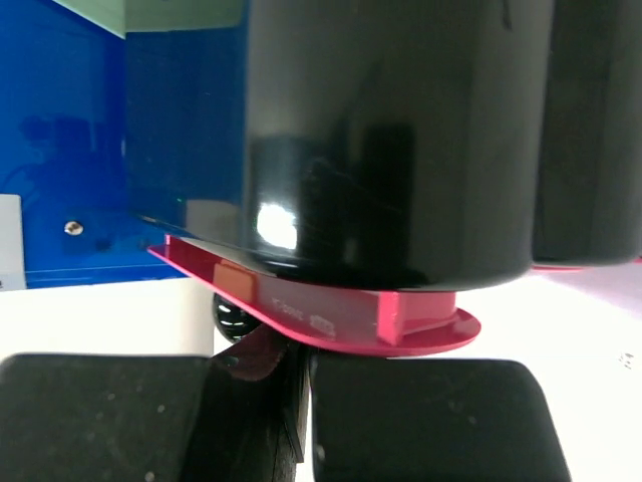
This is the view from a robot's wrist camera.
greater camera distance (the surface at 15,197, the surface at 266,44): surface at 15,197
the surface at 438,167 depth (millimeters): 66
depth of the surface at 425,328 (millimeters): 81
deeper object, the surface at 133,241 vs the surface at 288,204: surface at 133,241
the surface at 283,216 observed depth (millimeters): 74
